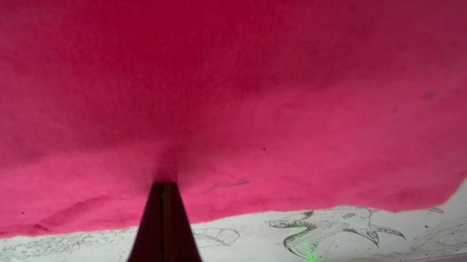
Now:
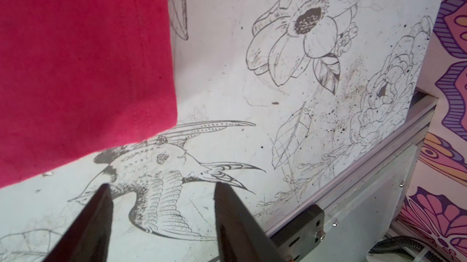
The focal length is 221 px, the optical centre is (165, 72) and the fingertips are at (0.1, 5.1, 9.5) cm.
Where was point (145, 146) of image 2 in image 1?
[348, 207]
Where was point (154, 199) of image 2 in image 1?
[312, 234]
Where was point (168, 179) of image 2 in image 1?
[336, 227]
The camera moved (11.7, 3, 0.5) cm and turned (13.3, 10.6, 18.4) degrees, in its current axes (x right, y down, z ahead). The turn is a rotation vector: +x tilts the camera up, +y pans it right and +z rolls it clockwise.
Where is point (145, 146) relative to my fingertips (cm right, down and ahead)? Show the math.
In image 1: (348, 207)
Lens distortion: small
With the camera's turn undone = (348, 207) rotated by (-13.3, -10.6, -18.4) degrees = (346, 198)
Disparity in x = 346 - 145 = 201 px
Pixels from centre = 346 - 165 = 181 px
Depth = (focal length × move right - pixels from centre × move ahead) / disparity = (221 × 11.7 - 181 × 0.5) / 201 = (2585.7 - 90.5) / 201 = 2495.2 / 201 = 12.4 cm
Right of the camera ≈ -1.2 cm
Down from the camera ≈ 3.9 cm
Offset = (right, down, depth) - fingertips = (-1.2, 3.9, 12.4) - (0.1, 5.1, 9.5) = (-1.3, -1.2, 2.9) cm
Would closing now pinch that exact spot? no
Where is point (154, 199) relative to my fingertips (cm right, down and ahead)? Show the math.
In image 1: (312, 234)
Lens distortion: small
With the camera's turn undone = (312, 234) rotated by (-13.3, -10.6, -18.4) degrees = (332, 242)
Disparity in x = 332 - 154 = 178 px
Pixels from centre = 332 - 165 = 167 px
Depth = (focal length × move right - pixels from centre × move ahead) / disparity = (221 × 11.7 - 167 × 0.5) / 178 = (2585.7 - 83.5) / 178 = 2502.2 / 178 = 14.1 cm
Right of the camera ≈ -0.7 cm
Down from the camera ≈ 7.6 cm
Offset = (right, down, depth) - fingertips = (-0.7, 7.6, 14.1) - (0.1, 5.1, 9.5) = (-0.8, 2.5, 4.6) cm
Would closing now pinch that exact spot? no
